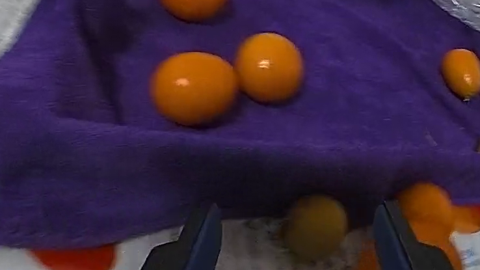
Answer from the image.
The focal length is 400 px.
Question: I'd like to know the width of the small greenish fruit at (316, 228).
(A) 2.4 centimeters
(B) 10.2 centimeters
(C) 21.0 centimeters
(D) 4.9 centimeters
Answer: A

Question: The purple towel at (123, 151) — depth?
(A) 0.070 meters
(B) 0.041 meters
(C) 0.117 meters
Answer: C

